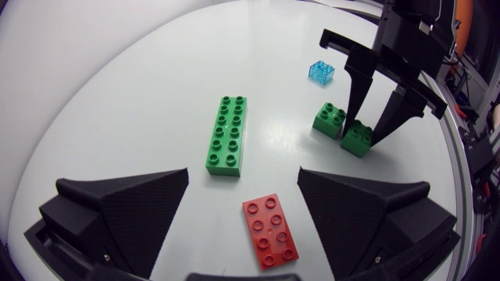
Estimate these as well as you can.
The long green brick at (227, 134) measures 0.031 m across.
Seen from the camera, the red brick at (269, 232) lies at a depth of 0.125 m.
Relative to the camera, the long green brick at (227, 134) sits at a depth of 0.181 m.
